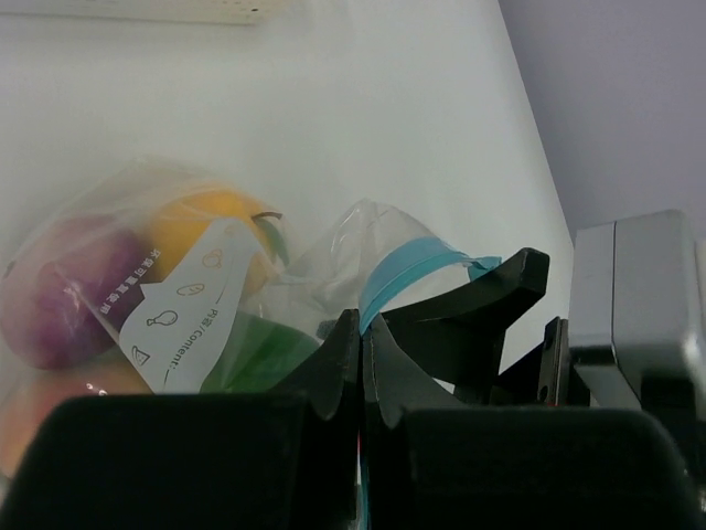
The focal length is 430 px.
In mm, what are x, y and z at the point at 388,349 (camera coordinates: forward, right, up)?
(106, 7, -21)

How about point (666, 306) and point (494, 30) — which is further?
point (494, 30)

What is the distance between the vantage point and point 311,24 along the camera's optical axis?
15.99 inches

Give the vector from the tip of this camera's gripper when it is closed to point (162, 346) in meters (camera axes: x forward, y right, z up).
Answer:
(0.070, -0.101, -0.022)

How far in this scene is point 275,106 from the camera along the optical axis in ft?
1.198

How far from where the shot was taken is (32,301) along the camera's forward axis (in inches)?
9.13

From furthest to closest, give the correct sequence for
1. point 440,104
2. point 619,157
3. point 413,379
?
point 619,157
point 440,104
point 413,379

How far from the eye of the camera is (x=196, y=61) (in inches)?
13.09

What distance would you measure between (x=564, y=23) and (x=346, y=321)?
64.1cm

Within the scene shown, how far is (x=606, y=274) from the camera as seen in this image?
0.352ft

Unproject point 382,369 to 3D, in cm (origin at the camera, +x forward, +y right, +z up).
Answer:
(9.3, 0.5, -2.2)

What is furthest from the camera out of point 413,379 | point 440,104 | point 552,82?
point 552,82

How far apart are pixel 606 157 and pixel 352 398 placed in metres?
0.620

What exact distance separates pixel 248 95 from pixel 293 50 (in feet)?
0.240

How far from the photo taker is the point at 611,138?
1.854ft

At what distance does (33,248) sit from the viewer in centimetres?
24.2

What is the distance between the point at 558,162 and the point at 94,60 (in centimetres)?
56.4

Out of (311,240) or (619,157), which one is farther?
(619,157)

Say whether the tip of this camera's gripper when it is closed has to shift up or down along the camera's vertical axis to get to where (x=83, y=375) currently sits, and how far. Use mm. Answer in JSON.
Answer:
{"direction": "down", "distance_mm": 40}

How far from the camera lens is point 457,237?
1.512 feet

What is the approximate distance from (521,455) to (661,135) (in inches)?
24.93

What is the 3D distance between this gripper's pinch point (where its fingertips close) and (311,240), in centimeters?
21.6

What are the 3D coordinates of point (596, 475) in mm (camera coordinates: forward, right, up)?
(30, 17, -15)

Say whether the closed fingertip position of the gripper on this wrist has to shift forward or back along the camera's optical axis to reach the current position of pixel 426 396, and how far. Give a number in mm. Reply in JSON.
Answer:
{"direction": "back", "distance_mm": 115}

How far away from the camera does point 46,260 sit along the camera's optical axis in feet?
0.783

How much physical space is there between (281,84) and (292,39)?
5.2 cm

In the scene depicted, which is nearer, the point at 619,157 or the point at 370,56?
the point at 370,56
